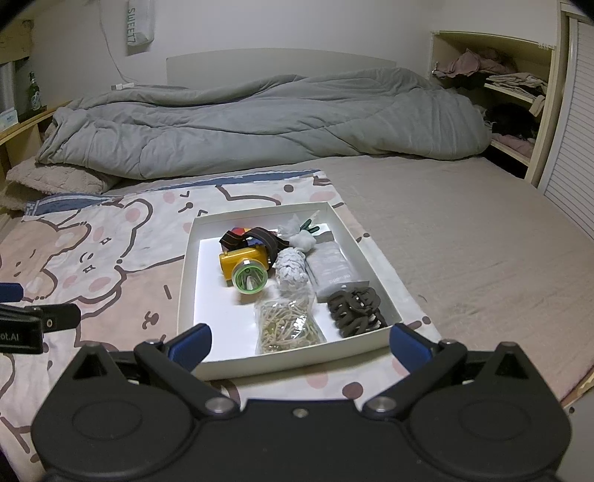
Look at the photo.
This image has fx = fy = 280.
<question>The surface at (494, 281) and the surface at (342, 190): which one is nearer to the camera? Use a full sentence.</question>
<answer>Weighing the surface at (494, 281) against the surface at (342, 190) for camera distance, the nearer is the surface at (494, 281).</answer>
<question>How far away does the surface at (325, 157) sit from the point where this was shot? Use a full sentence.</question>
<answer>The range from the camera to the surface at (325, 157) is 89.3 cm.</answer>
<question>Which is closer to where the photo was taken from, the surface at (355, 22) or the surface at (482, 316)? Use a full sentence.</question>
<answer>Weighing the surface at (355, 22) against the surface at (482, 316) for camera distance, the nearer is the surface at (482, 316).</answer>
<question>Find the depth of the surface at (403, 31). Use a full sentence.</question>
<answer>Measured from the camera, the surface at (403, 31) is 104.9 cm away.</answer>
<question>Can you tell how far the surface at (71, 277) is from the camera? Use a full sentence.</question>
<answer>The z-distance from the camera to the surface at (71, 277) is 42.0 cm.</answer>
